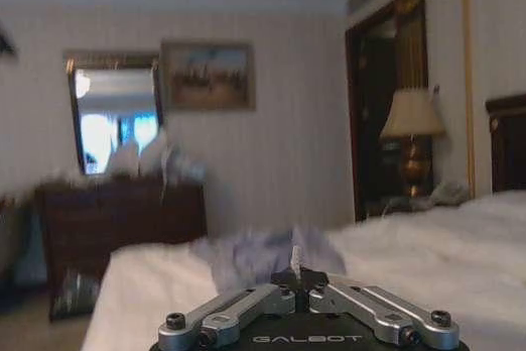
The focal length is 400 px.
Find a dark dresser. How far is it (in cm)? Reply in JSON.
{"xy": [89, 222], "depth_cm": 286.0}
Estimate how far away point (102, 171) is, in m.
3.02
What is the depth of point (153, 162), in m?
3.07
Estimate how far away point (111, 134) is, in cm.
329.9
